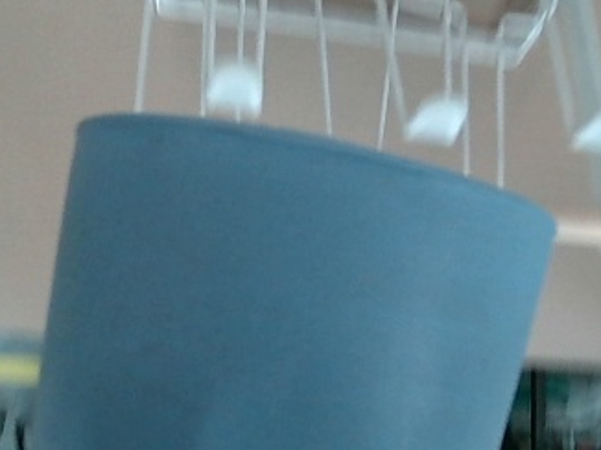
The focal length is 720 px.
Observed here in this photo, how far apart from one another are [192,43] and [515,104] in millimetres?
234

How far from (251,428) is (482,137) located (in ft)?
1.65

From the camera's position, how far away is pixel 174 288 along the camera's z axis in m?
0.09

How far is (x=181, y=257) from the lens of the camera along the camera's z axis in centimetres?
9.0

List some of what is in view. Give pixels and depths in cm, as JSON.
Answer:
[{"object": "cup", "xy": [264, 421], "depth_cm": 9.0}]

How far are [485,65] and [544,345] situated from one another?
0.61 metres

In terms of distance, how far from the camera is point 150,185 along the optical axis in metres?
0.09

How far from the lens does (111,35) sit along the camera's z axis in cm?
46.5

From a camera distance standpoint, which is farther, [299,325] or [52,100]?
[52,100]

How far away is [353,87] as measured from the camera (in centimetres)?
50.9

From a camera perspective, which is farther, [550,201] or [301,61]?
[550,201]

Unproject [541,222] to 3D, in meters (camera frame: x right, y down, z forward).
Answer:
(0.035, 0.000, 0.104)

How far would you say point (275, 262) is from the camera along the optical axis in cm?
8.8

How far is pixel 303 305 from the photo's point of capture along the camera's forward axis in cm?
8.9

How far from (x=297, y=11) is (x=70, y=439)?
380 mm

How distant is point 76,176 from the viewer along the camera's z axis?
109mm

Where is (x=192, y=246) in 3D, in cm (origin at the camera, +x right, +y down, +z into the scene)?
(-1.4, 0.3, 9.0)

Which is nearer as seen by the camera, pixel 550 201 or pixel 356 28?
pixel 356 28
